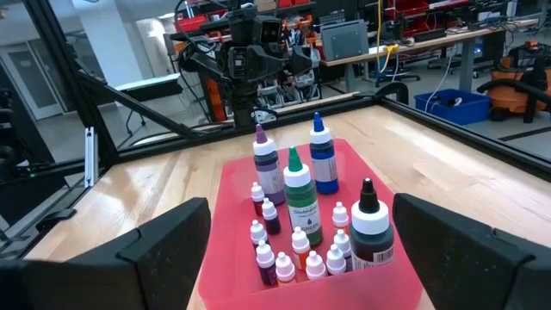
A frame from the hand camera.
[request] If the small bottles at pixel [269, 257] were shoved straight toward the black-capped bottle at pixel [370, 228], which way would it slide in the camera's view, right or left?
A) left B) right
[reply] B) right
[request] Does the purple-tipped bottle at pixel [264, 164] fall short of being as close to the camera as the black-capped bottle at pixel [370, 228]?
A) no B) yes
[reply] B) yes
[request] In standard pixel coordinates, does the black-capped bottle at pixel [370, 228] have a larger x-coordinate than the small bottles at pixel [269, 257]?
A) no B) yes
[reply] B) yes
